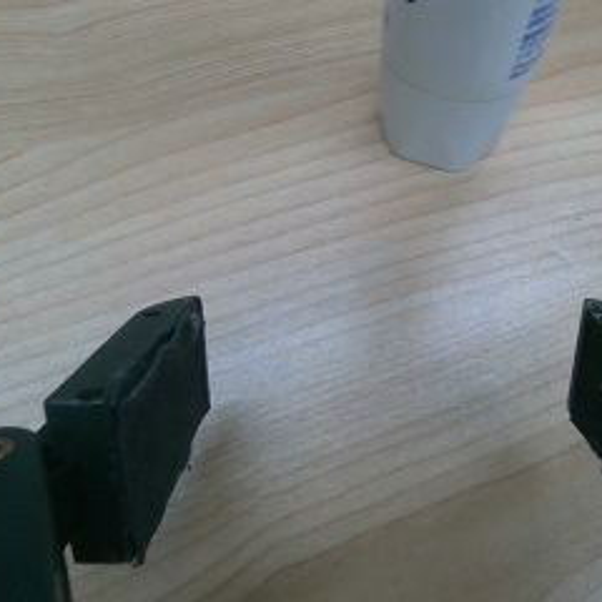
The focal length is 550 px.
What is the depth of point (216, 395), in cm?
11.5
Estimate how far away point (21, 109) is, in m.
0.15
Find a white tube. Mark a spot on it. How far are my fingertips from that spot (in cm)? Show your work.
Where the fingertips would meet: pixel (385, 337), depth ≈ 11.4 cm
White tube: pixel (462, 43), depth ≈ 11.5 cm
Forward = object depth - fingertip depth = 11.5 - 11.4 = 0.1 cm
Right of the fingertips ≈ 1.7 cm
Down from the fingertips ≈ -6.2 cm
Total distance = √(forward² + right² + down²) = √(0.1² + 1.7² + (-6.2)²) = 6.4 cm
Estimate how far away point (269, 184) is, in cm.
14.4
